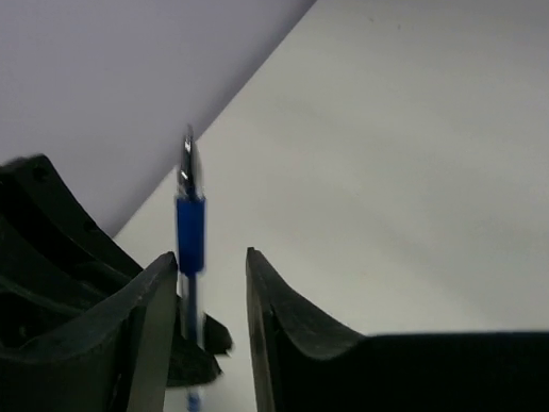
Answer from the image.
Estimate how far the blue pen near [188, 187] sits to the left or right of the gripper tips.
left by 0.007m

